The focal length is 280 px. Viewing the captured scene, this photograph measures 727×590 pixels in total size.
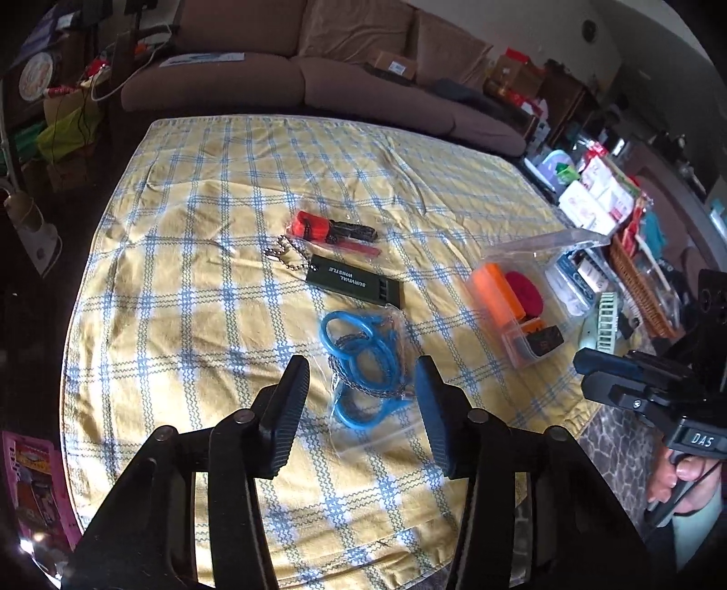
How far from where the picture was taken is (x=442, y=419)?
0.240ft

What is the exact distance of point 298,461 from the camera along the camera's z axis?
4.70 inches

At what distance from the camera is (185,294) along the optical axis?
0.514 ft

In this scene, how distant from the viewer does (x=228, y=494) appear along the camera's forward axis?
0.144 ft

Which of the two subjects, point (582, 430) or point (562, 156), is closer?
point (582, 430)

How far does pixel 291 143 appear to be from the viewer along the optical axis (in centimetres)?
30.9

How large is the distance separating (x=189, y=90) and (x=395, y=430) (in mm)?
935

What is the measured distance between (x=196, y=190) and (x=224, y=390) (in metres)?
0.174

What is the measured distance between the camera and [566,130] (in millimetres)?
1662

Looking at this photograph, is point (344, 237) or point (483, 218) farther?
point (483, 218)

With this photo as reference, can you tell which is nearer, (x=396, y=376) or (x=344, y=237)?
(x=396, y=376)

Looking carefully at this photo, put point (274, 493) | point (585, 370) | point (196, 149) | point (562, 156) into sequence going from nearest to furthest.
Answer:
1. point (274, 493)
2. point (585, 370)
3. point (196, 149)
4. point (562, 156)

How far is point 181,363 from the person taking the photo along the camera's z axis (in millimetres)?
129

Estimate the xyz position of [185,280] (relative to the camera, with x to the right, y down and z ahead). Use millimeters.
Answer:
(-118, -8, 161)

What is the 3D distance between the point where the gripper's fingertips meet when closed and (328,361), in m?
0.038

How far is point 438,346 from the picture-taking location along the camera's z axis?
195 mm

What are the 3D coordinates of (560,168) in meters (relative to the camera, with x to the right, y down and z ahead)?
(0.571, -0.355, 0.594)

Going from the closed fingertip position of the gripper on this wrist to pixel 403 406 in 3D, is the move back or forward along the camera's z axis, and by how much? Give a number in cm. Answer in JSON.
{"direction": "forward", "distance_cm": 2.9}

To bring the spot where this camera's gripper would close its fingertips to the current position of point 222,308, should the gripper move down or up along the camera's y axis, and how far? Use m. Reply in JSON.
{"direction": "up", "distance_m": 0.025}

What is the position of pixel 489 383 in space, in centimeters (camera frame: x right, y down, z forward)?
(9.5, 6.8, 18.6)

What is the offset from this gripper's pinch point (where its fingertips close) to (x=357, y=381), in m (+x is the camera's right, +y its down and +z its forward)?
(-0.002, 0.015, 0.019)

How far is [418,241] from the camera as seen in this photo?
10.17 inches

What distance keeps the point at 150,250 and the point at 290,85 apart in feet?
2.717

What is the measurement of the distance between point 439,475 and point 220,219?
0.239 m

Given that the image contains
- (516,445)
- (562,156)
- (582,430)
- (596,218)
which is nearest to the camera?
(516,445)

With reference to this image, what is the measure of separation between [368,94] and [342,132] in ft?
2.003

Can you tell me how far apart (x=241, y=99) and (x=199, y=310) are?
0.809 m
